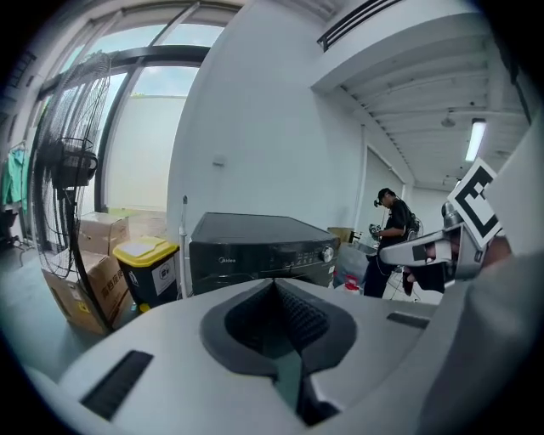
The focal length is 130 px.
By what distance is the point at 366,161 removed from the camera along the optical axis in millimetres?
1694

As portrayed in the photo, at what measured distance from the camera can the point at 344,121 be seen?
1388mm

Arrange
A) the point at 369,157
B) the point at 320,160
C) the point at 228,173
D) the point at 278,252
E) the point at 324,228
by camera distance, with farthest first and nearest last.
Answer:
the point at 369,157 → the point at 324,228 → the point at 320,160 → the point at 228,173 → the point at 278,252

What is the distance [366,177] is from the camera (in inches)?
72.13

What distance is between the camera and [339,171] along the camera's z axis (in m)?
1.480

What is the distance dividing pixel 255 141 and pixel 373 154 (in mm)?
2309

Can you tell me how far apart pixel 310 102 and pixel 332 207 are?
1295 mm

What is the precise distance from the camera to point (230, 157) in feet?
3.141

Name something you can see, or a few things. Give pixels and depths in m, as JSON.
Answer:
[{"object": "machine", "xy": [254, 247], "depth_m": 0.363}]

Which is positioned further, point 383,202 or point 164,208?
point 383,202

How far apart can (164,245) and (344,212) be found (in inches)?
81.07

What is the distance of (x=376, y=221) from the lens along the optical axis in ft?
7.455

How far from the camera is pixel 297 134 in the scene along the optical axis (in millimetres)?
1147

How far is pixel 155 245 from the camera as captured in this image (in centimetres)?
72.7

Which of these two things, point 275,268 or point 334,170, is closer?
point 275,268

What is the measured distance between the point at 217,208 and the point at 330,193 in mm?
1275

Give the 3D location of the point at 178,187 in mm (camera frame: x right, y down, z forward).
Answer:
(-707, -228, 837)

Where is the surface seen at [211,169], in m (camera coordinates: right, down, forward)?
(-0.469, -0.375, 0.917)
